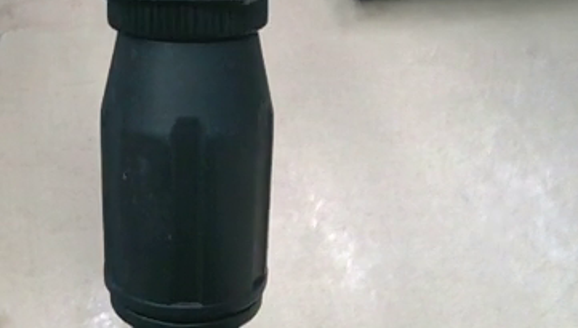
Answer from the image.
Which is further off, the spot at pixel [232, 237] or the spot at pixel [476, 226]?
spot at pixel [476, 226]
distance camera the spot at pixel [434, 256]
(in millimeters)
305
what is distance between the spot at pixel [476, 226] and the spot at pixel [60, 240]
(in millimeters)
202
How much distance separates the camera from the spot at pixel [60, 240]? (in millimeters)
349
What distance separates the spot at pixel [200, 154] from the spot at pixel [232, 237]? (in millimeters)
14
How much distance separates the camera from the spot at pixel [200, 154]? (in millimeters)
90
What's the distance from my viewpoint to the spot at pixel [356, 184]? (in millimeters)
330
